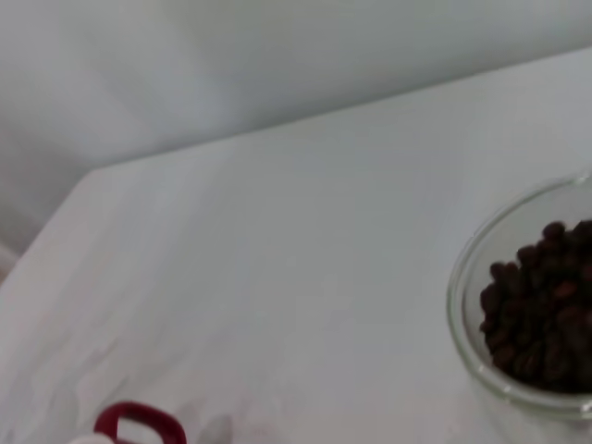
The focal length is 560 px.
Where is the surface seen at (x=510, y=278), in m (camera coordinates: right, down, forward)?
(0.070, 0.019, 0.191)

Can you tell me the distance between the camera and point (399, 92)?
17.69 inches

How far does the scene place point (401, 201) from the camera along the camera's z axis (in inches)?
13.65

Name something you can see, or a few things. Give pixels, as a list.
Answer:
- glass [524,310]

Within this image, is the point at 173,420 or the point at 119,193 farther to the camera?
the point at 119,193

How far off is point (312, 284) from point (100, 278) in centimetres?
28.9

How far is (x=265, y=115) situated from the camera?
0.546 metres

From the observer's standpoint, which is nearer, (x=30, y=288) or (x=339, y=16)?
(x=339, y=16)

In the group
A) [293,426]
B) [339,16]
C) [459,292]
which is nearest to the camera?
[459,292]

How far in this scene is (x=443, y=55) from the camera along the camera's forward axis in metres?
0.410

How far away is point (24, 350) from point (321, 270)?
365 mm

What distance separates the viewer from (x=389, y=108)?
16.72 inches

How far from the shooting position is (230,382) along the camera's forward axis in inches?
13.34

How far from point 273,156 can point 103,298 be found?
20.6 cm

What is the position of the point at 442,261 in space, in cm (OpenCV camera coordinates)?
(7.4, 2.0, 29.6)

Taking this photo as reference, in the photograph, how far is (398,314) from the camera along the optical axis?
0.958 feet

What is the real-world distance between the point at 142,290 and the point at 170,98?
21.5 centimetres

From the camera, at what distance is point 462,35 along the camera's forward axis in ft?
1.286
